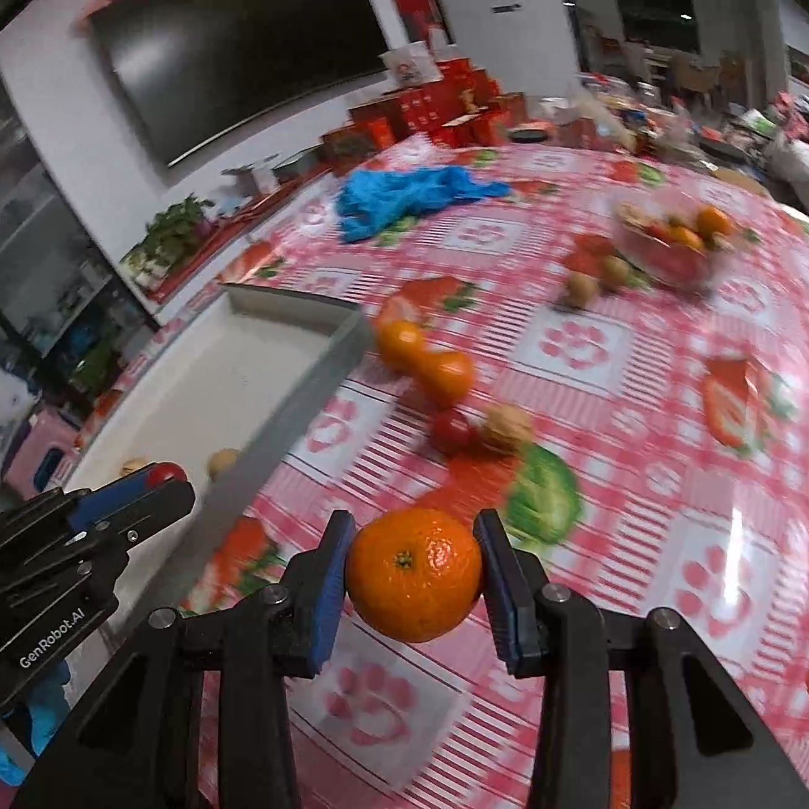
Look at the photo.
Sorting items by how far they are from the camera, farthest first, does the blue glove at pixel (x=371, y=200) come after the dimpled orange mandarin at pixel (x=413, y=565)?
no
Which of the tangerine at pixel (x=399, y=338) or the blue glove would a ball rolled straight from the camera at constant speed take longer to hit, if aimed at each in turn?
the blue glove
